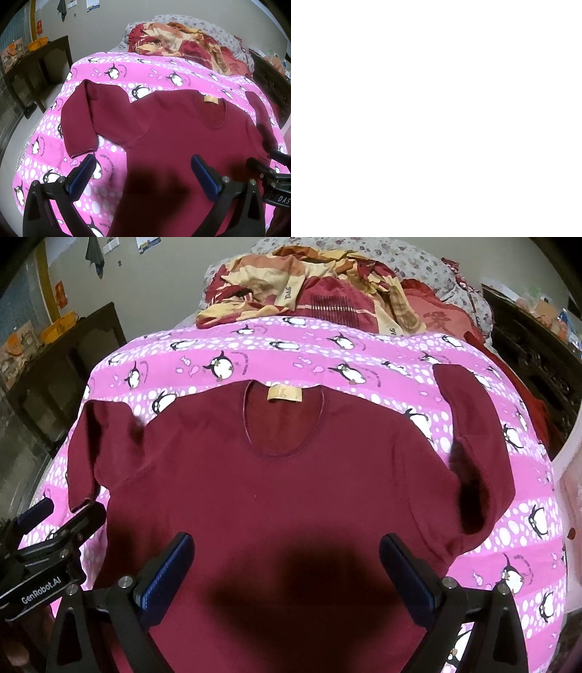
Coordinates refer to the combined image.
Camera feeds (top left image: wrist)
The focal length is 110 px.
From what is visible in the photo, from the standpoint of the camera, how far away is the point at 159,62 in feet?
1.201

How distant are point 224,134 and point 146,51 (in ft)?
1.449

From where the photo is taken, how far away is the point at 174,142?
0.221 metres

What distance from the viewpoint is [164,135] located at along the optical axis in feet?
0.752

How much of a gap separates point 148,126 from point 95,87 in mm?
184

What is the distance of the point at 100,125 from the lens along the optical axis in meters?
0.226

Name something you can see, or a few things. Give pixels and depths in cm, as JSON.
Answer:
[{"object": "sleeve", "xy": [80, 117], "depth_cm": 22.4}]

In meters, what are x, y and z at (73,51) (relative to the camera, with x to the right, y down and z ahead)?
(-1.023, -1.041, 1.151)

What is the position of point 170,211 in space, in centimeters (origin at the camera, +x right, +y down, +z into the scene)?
(4.4, 14.8, 13.9)

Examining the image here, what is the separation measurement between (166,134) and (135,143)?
2.91 inches

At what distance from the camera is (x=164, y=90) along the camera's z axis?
30.7 cm

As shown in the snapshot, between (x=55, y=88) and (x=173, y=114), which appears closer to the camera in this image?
(x=173, y=114)

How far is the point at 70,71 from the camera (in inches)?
12.93

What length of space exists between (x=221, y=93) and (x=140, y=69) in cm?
27.1

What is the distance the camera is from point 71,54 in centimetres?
119.8

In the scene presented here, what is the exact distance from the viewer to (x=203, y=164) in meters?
0.084

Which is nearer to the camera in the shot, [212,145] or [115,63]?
[212,145]

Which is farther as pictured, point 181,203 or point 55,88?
point 55,88
